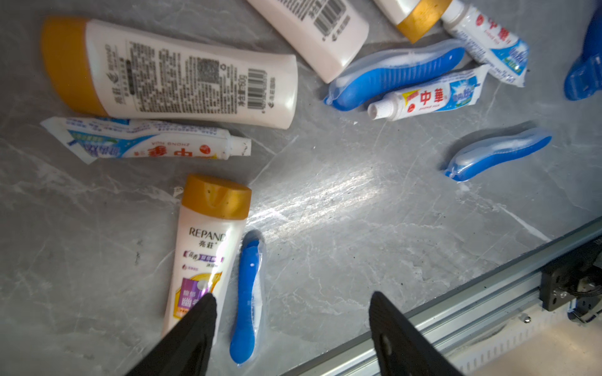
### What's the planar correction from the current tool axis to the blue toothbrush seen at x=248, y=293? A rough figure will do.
Move the gripper 4 cm left and 5 cm down.

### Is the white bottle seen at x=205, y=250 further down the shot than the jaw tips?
No.

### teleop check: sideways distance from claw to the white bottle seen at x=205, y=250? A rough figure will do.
Best guess: 6 cm left.

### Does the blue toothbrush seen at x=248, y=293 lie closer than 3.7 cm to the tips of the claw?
no

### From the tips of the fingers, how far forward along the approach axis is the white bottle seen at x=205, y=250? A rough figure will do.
Close to 4 cm.

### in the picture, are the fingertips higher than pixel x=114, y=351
Yes.

